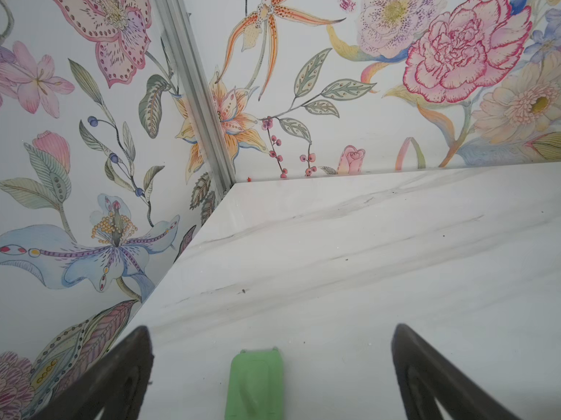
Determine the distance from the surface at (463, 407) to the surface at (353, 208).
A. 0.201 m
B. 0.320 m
B. 0.320 m
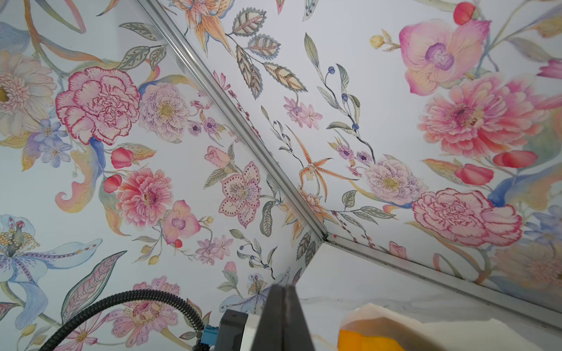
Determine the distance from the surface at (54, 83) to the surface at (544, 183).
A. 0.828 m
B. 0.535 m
A. 0.828 m
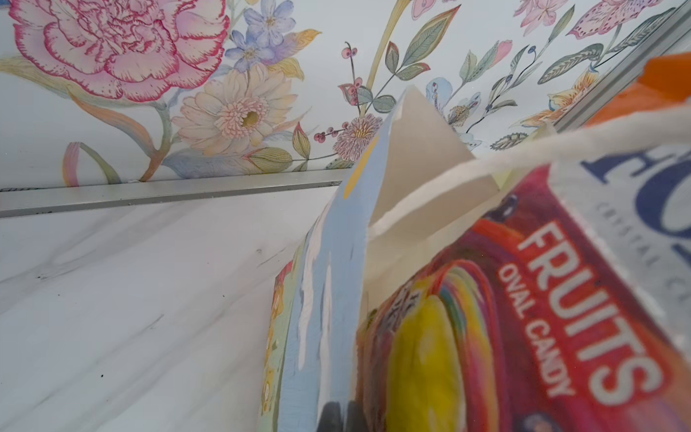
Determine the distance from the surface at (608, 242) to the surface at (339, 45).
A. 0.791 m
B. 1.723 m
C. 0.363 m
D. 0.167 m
C. 0.363 m
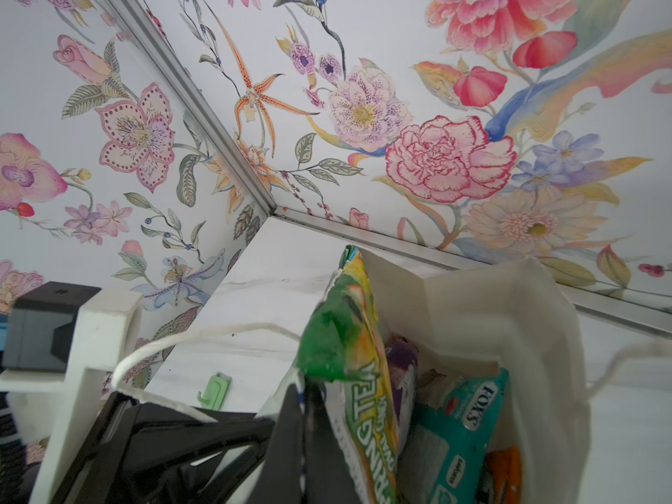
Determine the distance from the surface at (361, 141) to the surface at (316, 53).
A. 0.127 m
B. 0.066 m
A. 0.127 m
